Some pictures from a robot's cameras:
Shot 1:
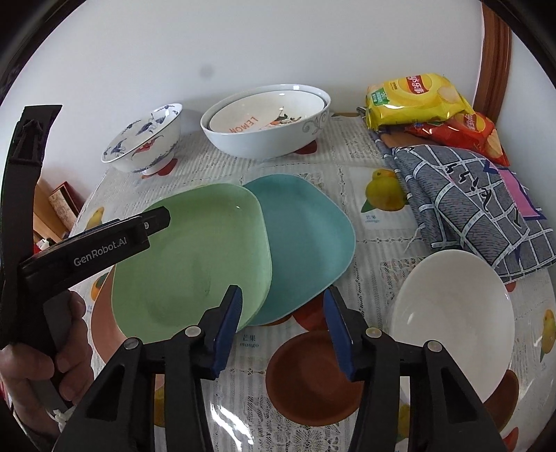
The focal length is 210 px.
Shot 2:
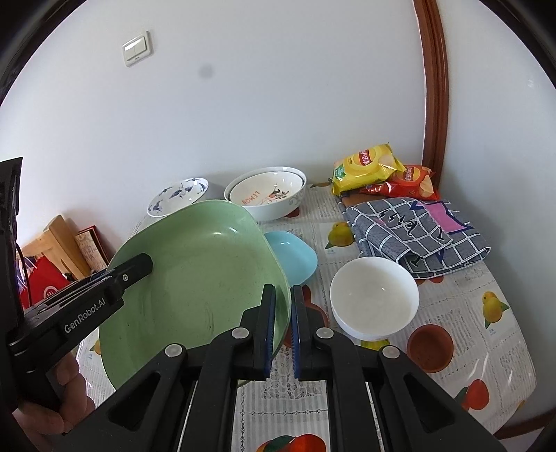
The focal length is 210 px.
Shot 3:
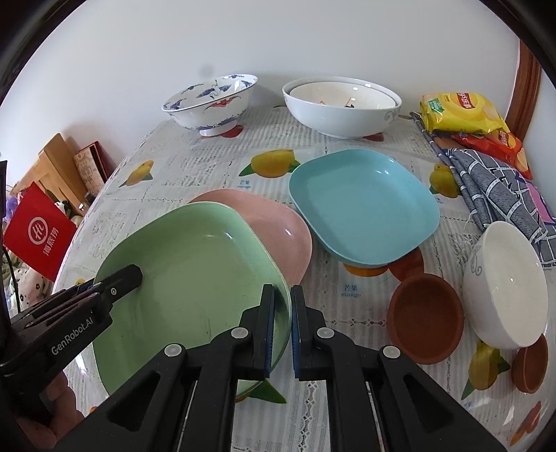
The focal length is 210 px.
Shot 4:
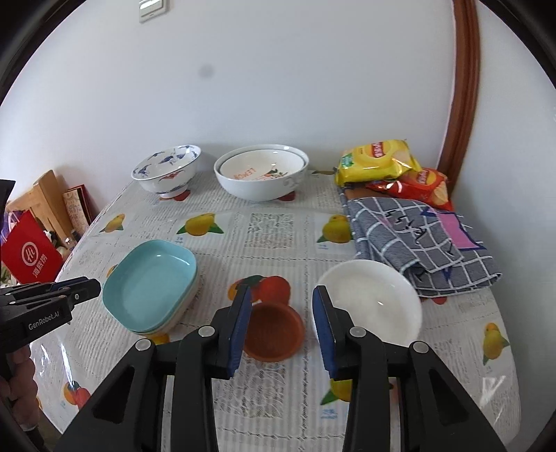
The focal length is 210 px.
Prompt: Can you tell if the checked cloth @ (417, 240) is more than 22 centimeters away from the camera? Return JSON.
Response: {"estimate": true}

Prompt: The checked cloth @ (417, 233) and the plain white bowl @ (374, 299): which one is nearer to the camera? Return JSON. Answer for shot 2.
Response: {"estimate": "plain white bowl"}

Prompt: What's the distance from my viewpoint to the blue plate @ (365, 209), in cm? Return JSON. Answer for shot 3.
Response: {"estimate_cm": 21.4}

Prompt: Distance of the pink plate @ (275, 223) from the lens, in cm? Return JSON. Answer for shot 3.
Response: {"estimate_cm": 20.2}

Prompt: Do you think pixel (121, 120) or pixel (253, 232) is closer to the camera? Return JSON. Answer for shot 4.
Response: {"estimate": "pixel (253, 232)"}

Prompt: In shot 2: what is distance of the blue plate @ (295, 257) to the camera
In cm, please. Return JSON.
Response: {"estimate_cm": 38.7}

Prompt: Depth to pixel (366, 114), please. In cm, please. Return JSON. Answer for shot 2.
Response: {"estimate_cm": 49.5}

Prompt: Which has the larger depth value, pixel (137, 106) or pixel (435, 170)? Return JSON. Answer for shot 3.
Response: {"estimate": "pixel (137, 106)"}

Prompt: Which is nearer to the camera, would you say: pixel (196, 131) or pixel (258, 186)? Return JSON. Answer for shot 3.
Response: {"estimate": "pixel (258, 186)"}

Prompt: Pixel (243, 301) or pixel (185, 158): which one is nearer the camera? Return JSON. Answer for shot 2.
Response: {"estimate": "pixel (243, 301)"}

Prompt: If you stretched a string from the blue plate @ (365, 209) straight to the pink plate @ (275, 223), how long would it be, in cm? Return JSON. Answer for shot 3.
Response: {"estimate_cm": 9.7}

